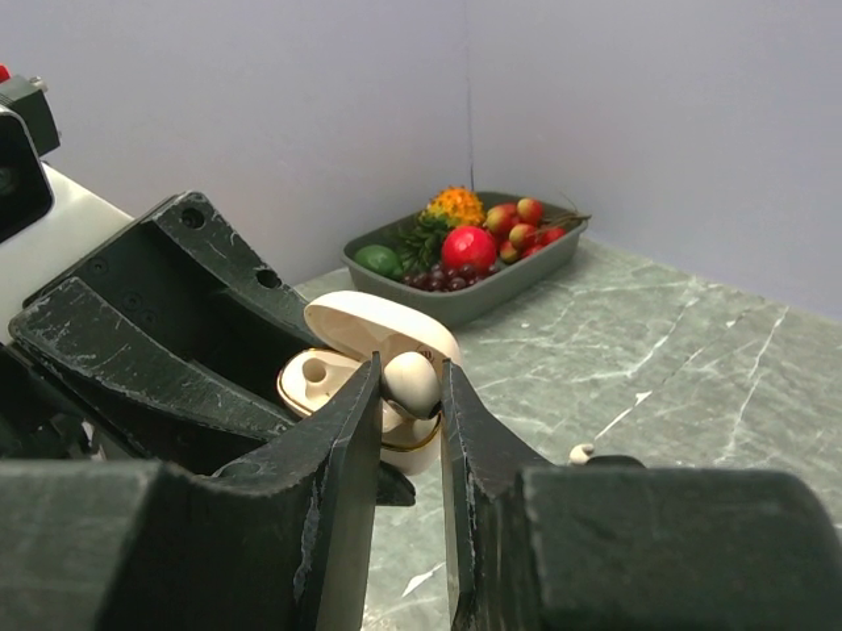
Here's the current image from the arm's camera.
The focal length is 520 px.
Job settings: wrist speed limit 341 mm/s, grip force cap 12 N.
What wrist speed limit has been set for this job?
The wrist speed limit is 341 mm/s.

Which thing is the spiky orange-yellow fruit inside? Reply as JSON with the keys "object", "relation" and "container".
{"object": "spiky orange-yellow fruit", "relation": "in", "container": "grey tub"}

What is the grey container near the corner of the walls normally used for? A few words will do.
Holding or carrying things

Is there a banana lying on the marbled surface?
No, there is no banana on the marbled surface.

